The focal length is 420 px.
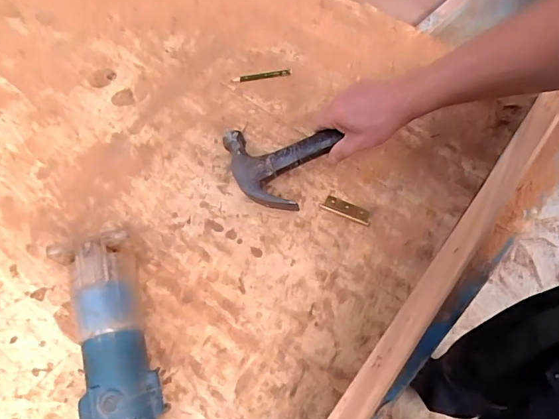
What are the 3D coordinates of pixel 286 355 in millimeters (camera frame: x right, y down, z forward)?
(8, 173, 499)

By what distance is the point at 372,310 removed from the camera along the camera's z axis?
0.515 m

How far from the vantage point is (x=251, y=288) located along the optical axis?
532 mm

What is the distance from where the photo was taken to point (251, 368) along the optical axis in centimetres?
49.5

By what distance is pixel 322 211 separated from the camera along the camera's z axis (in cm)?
56.7

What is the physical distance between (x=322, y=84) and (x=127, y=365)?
0.466 m

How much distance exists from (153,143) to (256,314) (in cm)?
29.0

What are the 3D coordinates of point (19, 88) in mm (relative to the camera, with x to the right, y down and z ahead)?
(-399, -186, 671)

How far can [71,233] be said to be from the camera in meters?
0.575

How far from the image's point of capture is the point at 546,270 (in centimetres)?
122.2

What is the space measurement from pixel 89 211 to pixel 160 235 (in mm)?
107

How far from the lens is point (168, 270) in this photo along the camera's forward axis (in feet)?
1.787

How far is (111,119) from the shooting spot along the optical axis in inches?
25.20

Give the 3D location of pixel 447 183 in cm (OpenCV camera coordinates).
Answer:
(22.9, -3.5, 57.0)

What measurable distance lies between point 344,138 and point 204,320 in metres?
0.281

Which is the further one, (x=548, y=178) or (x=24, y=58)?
(x=548, y=178)

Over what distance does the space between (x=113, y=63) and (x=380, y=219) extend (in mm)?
477

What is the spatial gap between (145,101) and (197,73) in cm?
8.9

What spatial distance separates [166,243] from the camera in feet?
1.837

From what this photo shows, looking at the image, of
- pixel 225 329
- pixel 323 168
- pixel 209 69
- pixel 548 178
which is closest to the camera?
pixel 225 329

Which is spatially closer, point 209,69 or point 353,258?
point 353,258

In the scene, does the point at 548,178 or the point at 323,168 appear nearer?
the point at 323,168

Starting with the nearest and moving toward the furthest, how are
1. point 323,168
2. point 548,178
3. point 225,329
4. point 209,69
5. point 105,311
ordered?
point 105,311
point 225,329
point 323,168
point 209,69
point 548,178
